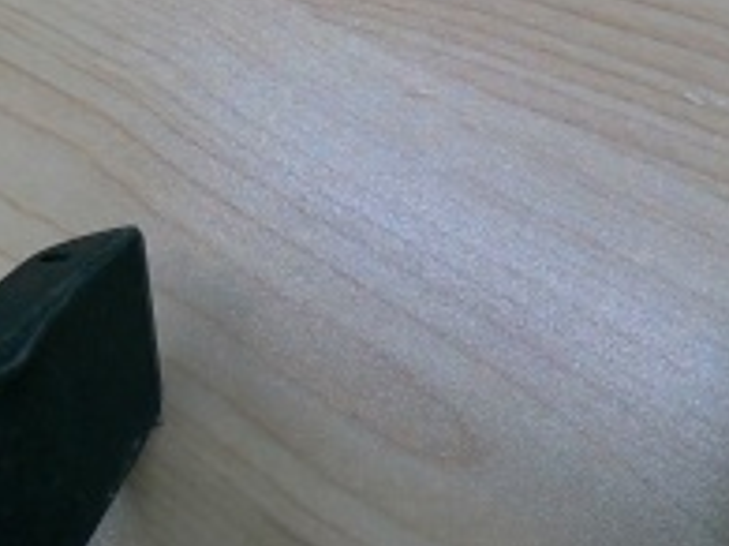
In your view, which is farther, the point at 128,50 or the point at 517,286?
the point at 128,50

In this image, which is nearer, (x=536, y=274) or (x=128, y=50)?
(x=536, y=274)

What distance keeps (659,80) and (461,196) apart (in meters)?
0.036

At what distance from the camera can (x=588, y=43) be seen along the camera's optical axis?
0.399ft

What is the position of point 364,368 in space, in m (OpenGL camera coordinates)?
(0.000, -0.012, -0.103)

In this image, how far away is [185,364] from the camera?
105 millimetres

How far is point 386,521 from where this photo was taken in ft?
0.312

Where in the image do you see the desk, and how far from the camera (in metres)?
[424, 80], 0.121 metres

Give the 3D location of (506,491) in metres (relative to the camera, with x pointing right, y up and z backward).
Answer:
(0.017, -0.026, -0.095)

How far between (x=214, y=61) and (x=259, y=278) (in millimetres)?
37

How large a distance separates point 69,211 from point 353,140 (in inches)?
1.59

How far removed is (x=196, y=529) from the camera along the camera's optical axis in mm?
96

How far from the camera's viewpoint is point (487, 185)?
113mm

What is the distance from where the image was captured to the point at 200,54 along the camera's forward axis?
4.93 inches

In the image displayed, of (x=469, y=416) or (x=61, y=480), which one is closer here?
(x=61, y=480)

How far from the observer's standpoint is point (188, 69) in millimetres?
124

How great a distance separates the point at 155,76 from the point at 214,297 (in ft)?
0.125

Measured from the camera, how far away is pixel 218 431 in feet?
0.331
